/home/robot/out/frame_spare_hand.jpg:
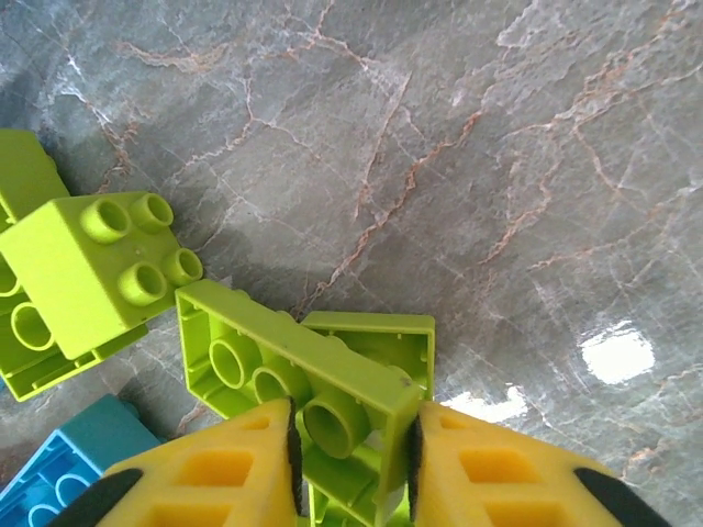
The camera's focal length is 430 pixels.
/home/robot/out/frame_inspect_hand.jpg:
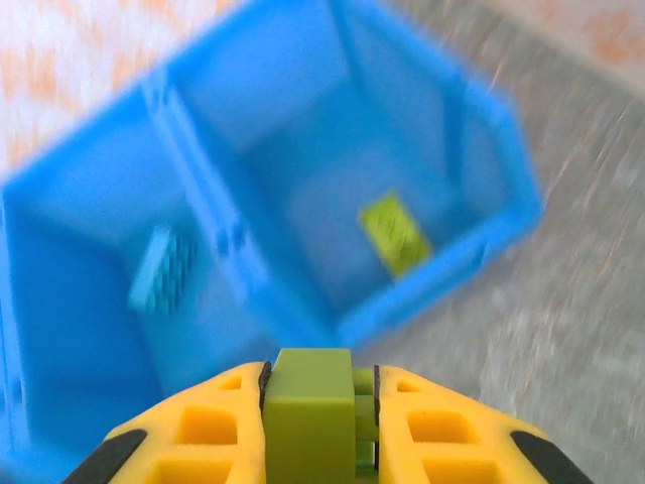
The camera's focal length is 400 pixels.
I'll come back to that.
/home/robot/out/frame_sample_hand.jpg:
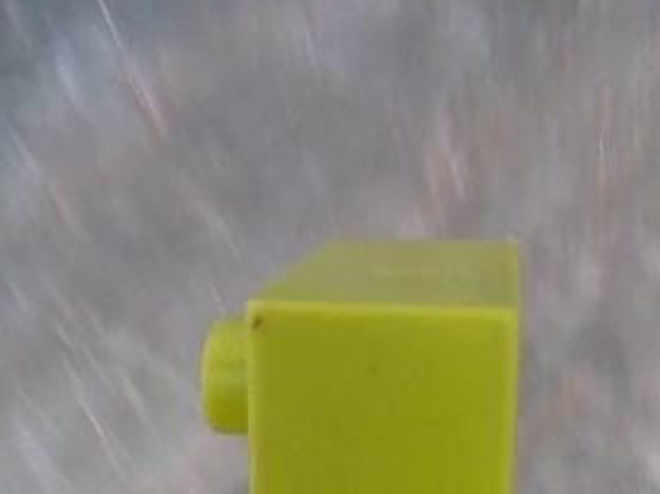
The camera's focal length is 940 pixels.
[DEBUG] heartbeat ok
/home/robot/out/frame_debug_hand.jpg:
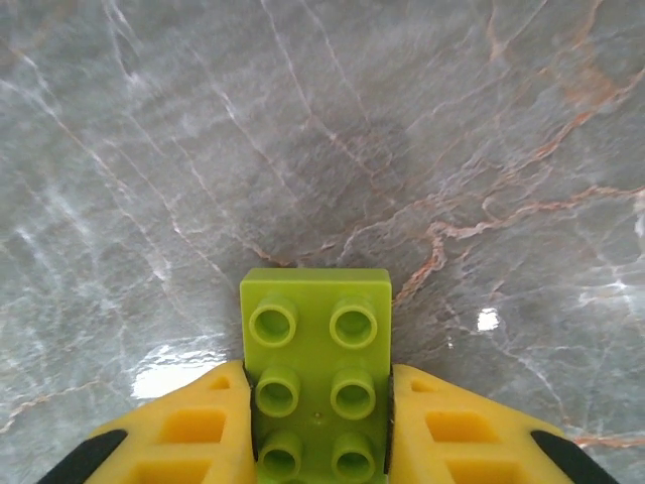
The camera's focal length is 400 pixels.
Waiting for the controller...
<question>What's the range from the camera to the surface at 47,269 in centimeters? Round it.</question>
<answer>10 cm</answer>
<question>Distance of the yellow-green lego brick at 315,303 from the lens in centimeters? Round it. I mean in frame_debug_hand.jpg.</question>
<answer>8 cm</answer>
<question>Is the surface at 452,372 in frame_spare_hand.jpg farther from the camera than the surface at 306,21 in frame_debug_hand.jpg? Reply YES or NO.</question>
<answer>YES</answer>
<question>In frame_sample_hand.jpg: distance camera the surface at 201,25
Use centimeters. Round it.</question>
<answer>23 cm</answer>
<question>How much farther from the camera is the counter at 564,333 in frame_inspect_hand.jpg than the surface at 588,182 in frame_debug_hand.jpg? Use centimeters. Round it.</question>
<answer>15 cm</answer>
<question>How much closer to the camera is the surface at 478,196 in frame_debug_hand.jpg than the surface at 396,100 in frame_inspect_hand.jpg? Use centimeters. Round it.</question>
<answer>20 cm</answer>
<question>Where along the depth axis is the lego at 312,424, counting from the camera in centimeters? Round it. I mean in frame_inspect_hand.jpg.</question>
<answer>7 cm</answer>
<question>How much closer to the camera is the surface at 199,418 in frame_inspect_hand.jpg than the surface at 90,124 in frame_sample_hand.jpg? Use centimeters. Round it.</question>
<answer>16 cm</answer>
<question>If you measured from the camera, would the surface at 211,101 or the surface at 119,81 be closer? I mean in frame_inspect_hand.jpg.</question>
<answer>the surface at 211,101</answer>
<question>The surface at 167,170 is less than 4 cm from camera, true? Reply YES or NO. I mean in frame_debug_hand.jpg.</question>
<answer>NO</answer>
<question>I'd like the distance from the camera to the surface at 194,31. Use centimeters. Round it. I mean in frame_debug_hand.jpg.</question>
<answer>9 cm</answer>
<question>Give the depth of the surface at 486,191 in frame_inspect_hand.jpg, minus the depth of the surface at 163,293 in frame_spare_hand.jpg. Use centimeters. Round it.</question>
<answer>15 cm</answer>
